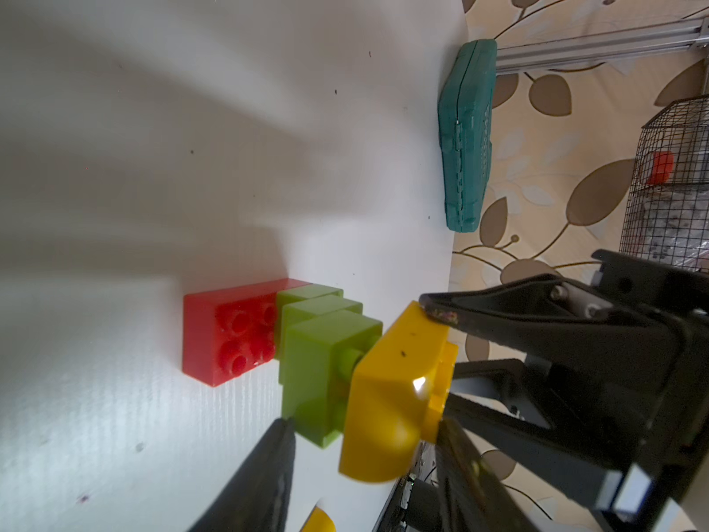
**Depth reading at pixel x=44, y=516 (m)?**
0.093

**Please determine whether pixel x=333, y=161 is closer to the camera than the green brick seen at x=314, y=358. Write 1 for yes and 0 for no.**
0

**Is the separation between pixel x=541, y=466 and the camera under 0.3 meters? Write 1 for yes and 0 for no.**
1

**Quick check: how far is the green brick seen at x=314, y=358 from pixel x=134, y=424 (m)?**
0.077

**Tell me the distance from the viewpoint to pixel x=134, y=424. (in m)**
0.113

